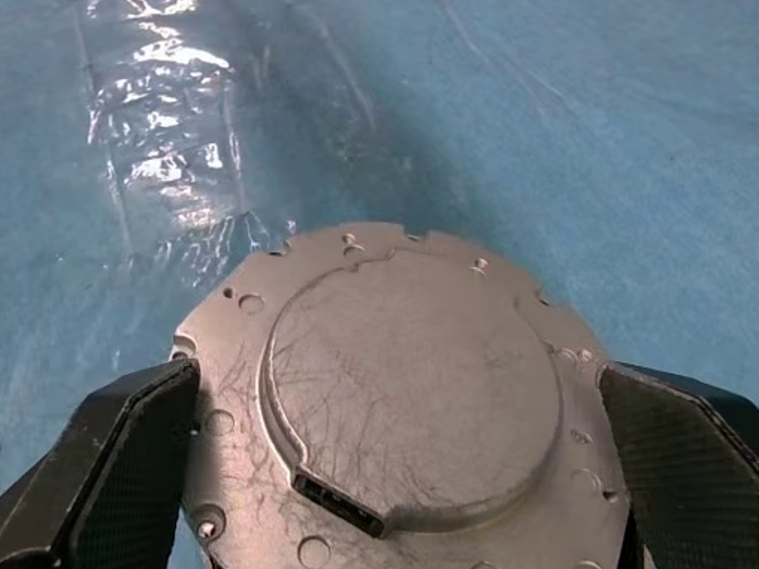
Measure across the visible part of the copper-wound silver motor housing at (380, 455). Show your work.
Actual span ~ 6.7 cm
Edges: (188, 469), (609, 439)
Span in the image = sqrt((609 - 188)**2 + (469 - 439)**2) = 422 px
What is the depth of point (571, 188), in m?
0.20
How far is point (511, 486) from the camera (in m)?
0.08
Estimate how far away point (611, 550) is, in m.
0.09
